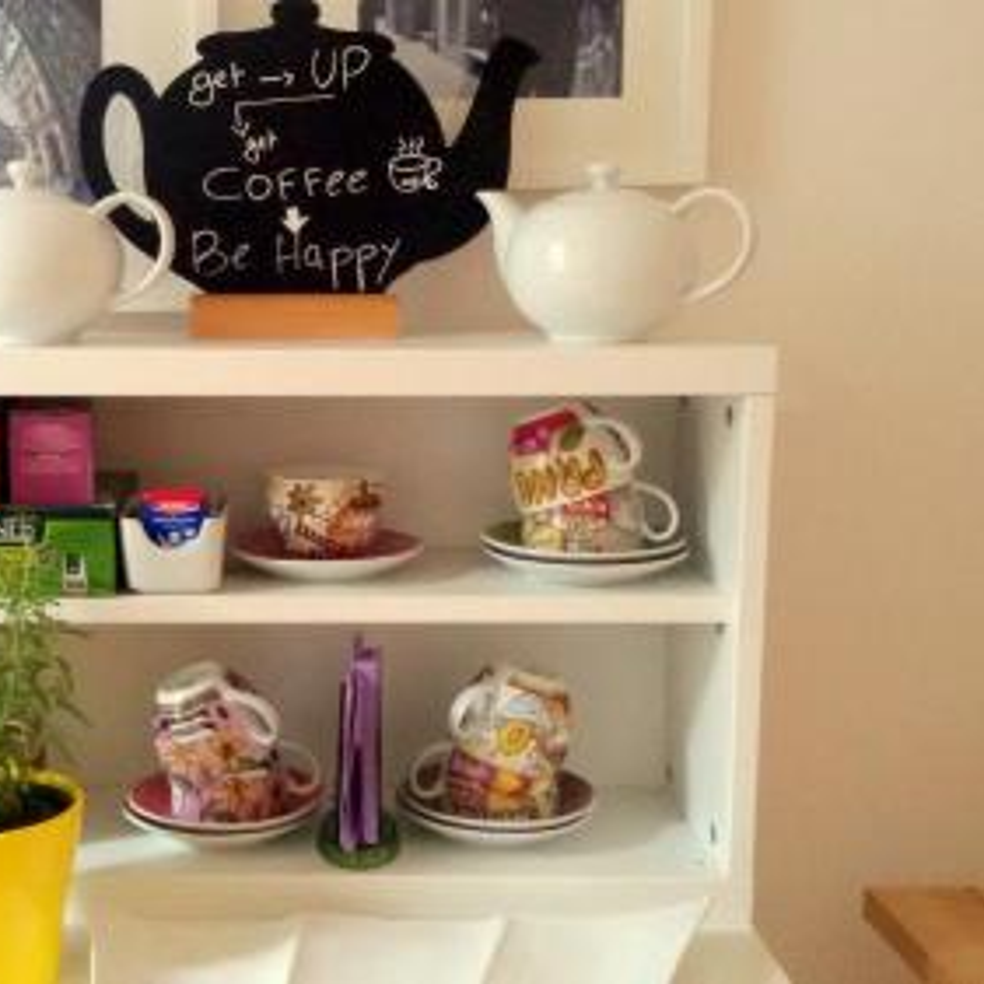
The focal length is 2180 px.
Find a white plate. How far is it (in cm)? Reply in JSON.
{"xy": [590, 569], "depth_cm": 158.7}
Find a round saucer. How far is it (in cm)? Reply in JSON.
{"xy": [520, 551], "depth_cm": 161.7}
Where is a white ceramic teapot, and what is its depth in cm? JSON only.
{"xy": [29, 260], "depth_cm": 153.2}
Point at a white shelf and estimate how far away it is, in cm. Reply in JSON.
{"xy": [306, 365], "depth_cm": 152.4}
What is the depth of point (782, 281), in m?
1.773
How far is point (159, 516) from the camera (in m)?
1.561
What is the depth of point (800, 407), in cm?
178.5
